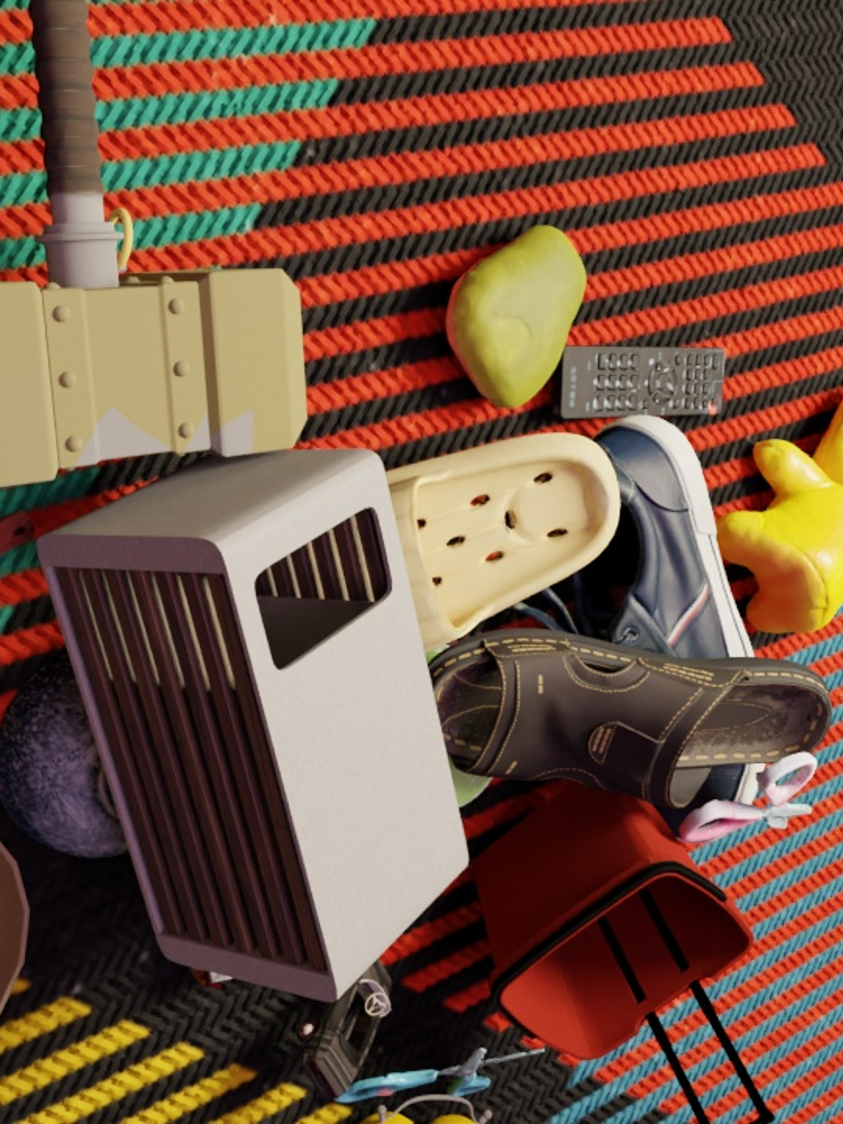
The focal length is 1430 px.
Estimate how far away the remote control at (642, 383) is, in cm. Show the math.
Edge pixels: (559, 382), (724, 382)
Real size parallel to the image plane ≈ 10.7 cm
Size in the image = 724 - 559 = 165 px
Depth = focal length × real size / size in the image = 1430 × 10.7 / 165 = 92.7 cm
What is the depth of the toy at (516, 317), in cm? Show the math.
Edge pixels: (455, 356), (586, 269)
Real size parallel to the image plane ≈ 9.4 cm
Size in the image = √((586 - 455)² + (356 - 269)²) = 157 px
Depth = focal length × real size / size in the image = 1430 × 9.4 / 157 = 85.6 cm
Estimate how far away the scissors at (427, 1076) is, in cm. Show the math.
Edge pixels: (340, 1103), (544, 1050)
Real size parallel to the image plane ≈ 13.3 cm
Size in the image = √((544 - 340)² + (1103 - 1050)²) = 211 px
Depth = focal length × real size / size in the image = 1430 × 13.3 / 211 = 90.1 cm
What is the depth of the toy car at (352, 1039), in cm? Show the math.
Edge pixels: (381, 963), (328, 1099)
Real size parallel to the image plane ≈ 8.7 cm
Size in the image = √((381 - 328)² + (1099 - 963)²) = 146 px
Depth = focal length × real size / size in the image = 1430 × 8.7 / 146 = 85.2 cm
